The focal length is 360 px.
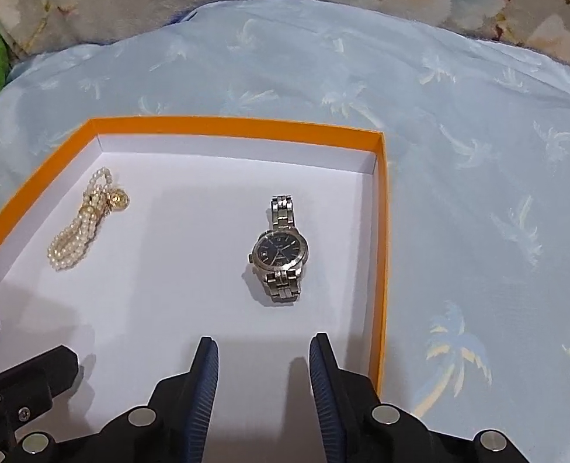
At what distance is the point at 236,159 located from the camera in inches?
9.11

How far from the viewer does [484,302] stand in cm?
15.7

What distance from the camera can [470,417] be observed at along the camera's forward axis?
119 millimetres

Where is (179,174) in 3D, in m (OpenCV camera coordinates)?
(-0.068, -0.038, 0.225)

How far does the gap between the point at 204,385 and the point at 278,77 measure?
26.7cm

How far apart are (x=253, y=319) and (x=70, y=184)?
0.166 meters

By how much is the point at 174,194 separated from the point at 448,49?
0.945ft

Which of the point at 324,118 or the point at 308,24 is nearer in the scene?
the point at 324,118

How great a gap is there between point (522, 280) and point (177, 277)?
18.2 centimetres

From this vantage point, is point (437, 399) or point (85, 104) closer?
point (437, 399)

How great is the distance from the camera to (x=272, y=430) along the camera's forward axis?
0.119 metres

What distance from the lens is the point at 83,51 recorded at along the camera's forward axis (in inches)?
15.55

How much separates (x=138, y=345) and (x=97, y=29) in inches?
18.43

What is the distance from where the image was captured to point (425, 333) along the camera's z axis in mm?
148

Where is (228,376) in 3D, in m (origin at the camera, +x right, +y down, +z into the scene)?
(-0.022, 0.057, 0.134)

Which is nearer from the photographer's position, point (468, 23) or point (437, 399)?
point (437, 399)

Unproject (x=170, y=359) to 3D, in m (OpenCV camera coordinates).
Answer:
(-0.047, 0.053, 0.139)

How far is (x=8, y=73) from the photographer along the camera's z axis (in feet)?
1.417

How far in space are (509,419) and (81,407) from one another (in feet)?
0.591

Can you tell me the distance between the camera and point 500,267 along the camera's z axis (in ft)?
0.562

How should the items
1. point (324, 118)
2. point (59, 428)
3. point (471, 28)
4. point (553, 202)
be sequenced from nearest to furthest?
point (59, 428) < point (553, 202) < point (324, 118) < point (471, 28)

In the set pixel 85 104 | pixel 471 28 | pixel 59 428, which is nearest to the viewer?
pixel 59 428

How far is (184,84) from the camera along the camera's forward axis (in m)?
0.310
